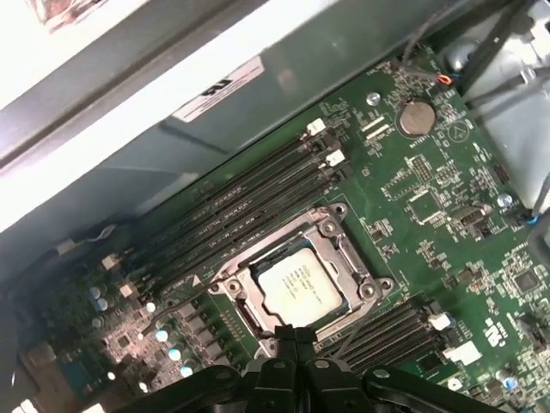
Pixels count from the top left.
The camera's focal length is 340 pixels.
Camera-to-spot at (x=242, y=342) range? 22.6 cm
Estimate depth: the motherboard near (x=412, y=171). 21.0 cm
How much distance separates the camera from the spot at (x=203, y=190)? 21.7 cm
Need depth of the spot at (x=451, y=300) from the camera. 21.6 cm
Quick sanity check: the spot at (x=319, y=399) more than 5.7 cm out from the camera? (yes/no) yes
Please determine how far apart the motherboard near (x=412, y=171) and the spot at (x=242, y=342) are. 15.6 cm
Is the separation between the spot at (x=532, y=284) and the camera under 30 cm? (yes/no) yes
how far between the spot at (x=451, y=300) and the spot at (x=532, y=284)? 5.1 cm
